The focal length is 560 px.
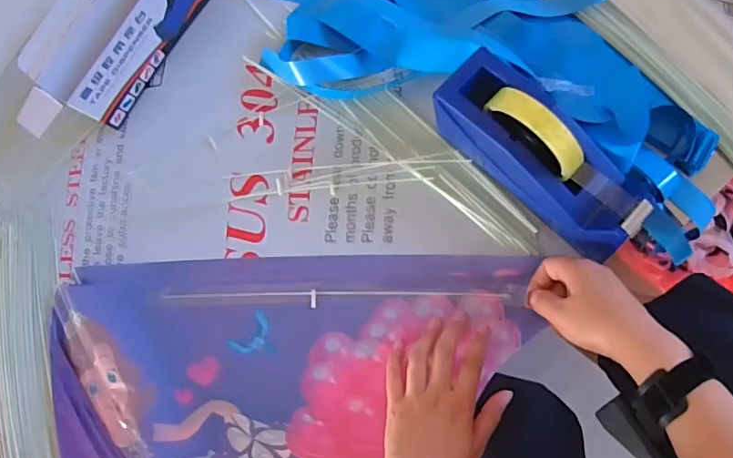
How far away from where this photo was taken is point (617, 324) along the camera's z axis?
14.30 inches

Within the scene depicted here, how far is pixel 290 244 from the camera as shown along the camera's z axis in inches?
22.05

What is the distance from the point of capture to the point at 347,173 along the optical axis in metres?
0.561

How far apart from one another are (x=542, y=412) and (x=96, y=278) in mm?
509

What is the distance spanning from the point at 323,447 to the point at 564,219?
314 mm

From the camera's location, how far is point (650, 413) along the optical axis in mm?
335

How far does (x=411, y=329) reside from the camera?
0.521m

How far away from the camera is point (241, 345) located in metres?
0.552

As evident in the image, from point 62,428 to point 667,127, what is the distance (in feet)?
2.449

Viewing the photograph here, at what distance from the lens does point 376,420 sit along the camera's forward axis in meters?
0.512

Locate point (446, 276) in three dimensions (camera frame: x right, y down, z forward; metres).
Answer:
(0.076, 0.045, 0.527)

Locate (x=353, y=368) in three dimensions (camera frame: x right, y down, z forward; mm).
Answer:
(-13, 133, 526)

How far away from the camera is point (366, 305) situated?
1.747 feet

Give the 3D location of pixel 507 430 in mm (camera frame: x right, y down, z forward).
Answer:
(122, 174, 453)

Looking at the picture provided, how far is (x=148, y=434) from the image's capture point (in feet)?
1.784
